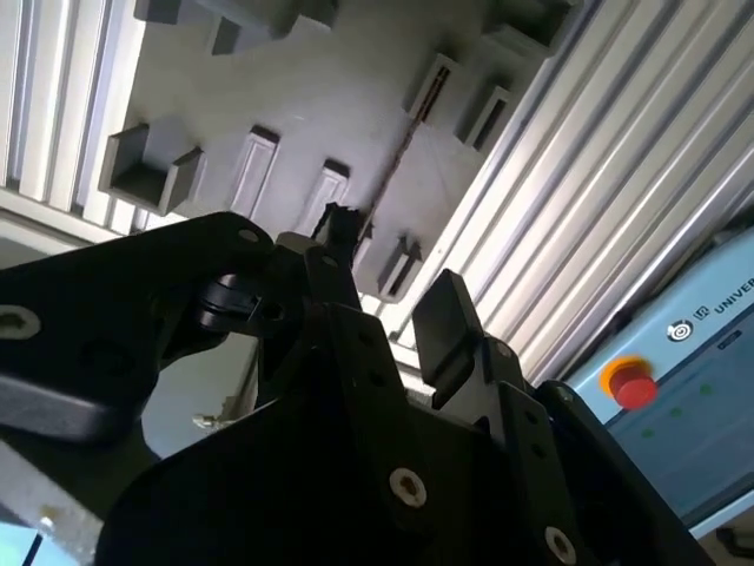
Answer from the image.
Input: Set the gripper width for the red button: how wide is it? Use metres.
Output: 0.03m
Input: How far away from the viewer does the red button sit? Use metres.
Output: 0.32m
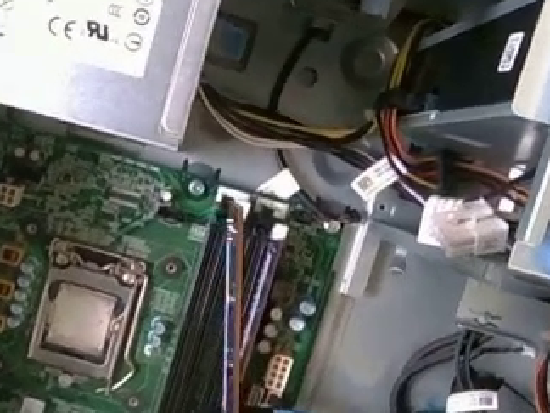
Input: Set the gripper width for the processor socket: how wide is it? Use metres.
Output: 0.05m
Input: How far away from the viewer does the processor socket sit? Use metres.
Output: 0.35m
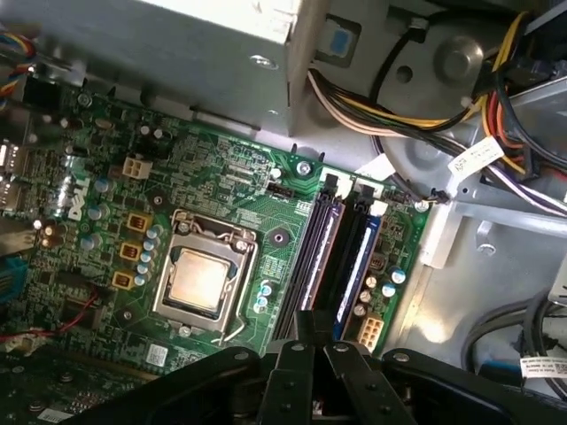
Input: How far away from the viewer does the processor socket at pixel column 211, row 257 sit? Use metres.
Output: 0.21m
